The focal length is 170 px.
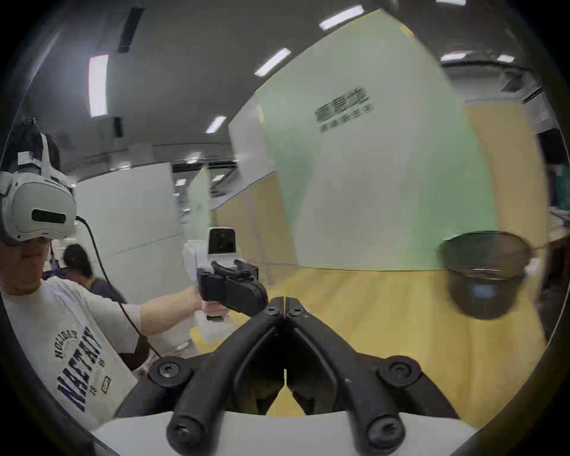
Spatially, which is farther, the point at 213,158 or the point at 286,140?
the point at 213,158

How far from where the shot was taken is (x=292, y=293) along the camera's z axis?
77.5 cm

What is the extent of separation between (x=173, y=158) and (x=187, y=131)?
116.8 cm

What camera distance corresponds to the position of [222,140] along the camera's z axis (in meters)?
6.417

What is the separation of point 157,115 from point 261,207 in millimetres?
5527

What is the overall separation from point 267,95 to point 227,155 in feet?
21.467

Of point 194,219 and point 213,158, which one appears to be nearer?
point 194,219

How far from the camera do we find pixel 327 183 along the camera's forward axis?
0.851 metres

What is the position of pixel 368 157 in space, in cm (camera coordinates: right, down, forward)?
(37.5, -32.1, 65.9)

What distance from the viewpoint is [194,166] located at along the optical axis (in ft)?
17.993

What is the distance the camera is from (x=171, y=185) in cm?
154.3

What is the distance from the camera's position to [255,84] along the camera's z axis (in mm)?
3860

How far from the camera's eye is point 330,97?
2.265 ft

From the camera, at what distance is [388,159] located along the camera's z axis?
59.7 cm

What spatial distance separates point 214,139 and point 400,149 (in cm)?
742.6

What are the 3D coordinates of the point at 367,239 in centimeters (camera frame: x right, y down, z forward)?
(39.9, 5.3, 74.9)

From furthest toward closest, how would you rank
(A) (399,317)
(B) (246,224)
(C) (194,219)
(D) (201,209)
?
(C) (194,219) > (D) (201,209) > (B) (246,224) > (A) (399,317)

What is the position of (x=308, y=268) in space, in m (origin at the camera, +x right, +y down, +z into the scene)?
(0.149, 0.256, 1.057)

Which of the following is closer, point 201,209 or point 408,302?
point 408,302

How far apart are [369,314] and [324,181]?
0.666 meters

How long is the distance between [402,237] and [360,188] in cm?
29.4

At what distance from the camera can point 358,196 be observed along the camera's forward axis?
74.1 cm

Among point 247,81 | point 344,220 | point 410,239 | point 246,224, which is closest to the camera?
point 410,239
